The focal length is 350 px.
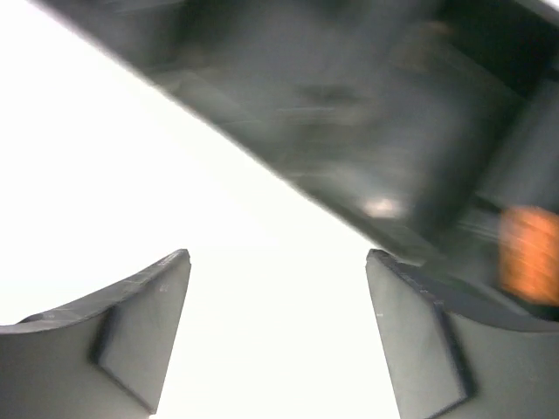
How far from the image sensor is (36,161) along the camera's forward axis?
0.867 feet

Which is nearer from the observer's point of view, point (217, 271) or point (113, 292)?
point (113, 292)

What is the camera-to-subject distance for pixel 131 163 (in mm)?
266

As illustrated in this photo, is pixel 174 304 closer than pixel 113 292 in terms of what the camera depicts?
No

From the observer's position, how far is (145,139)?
0.267 meters

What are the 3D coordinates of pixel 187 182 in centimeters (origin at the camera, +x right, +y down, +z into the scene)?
(-6.9, -2.0, 26.7)

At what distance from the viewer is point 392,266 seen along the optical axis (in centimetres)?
11.6

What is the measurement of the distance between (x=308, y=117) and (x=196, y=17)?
11.8 centimetres

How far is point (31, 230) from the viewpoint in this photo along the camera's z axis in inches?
10.35

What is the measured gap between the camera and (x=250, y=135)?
26.9cm

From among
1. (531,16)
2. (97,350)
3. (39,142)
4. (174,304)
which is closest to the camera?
(97,350)

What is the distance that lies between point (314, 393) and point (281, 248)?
11.5 cm

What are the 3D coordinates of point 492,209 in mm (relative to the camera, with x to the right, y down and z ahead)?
(171, 1, 271)

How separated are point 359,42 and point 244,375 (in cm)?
27.6

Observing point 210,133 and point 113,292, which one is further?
point 210,133

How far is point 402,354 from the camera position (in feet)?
0.343

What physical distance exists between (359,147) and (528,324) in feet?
0.711

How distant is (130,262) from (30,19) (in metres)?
0.206

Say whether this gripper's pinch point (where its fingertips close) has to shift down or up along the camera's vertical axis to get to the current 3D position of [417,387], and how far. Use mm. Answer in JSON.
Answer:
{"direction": "down", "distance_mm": 28}

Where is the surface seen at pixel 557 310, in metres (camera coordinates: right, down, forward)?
(0.223, 0.081, 0.270)

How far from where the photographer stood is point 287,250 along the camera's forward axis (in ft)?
0.879

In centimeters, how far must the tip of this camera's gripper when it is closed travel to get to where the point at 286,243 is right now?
12.0

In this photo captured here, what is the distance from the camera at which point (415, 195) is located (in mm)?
269

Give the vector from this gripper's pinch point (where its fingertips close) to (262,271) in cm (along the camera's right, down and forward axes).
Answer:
(-1.1, 2.9, 11.8)

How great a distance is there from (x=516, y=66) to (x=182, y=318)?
0.311 m

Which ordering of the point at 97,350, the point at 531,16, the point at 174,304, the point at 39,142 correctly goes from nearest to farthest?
the point at 97,350, the point at 174,304, the point at 531,16, the point at 39,142

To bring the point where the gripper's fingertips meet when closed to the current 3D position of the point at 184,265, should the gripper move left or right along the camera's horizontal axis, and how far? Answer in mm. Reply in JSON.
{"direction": "left", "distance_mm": 39}
